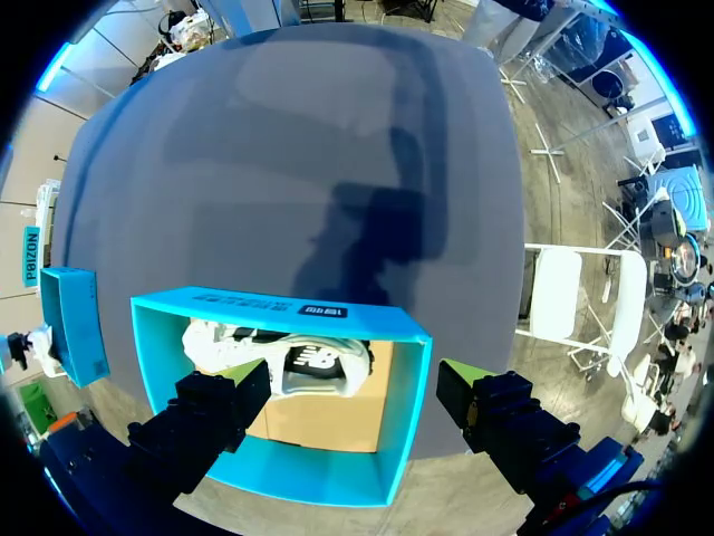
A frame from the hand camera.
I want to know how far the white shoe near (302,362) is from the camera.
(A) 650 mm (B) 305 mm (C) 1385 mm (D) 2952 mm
(B)
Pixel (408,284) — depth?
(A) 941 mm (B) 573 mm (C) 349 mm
(C)
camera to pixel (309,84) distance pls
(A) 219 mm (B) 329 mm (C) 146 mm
(B)
